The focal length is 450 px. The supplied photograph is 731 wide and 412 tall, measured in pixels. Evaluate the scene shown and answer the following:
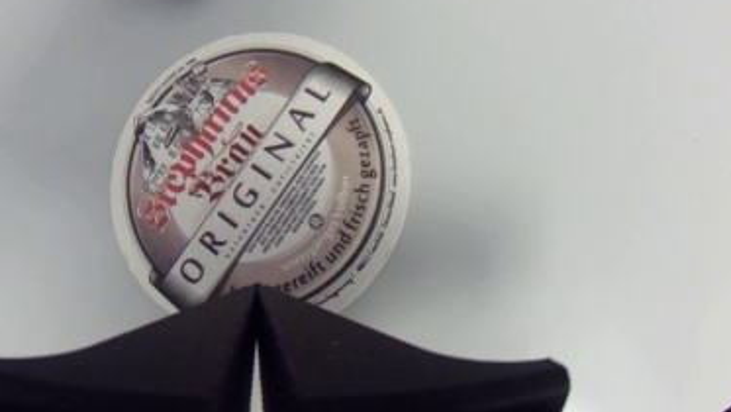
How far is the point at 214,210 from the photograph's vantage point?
136mm

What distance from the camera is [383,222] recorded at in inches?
5.23

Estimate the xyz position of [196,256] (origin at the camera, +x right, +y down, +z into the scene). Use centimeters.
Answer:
(-5.3, 1.6, 13.3)

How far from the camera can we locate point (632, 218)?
129mm

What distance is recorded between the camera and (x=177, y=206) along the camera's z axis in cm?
13.6

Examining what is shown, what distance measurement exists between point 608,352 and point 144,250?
0.513ft

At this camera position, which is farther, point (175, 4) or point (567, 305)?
point (175, 4)

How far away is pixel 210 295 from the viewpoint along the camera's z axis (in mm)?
131

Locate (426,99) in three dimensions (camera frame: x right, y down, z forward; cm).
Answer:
(2.0, -3.3, 13.8)

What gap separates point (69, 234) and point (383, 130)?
4.68 inches

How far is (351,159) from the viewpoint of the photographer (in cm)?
13.6

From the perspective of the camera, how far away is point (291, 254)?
133mm

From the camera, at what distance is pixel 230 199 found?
0.14m

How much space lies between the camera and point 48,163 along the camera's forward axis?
14.3 centimetres

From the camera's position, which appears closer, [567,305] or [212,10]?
[567,305]

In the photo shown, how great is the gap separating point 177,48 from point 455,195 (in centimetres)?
11.1

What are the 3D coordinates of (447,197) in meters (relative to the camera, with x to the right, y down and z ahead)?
(0.025, -0.002, 0.134)

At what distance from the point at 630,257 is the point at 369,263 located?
0.284 ft

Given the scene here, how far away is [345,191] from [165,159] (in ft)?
0.20

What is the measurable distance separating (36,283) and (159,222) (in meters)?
0.06
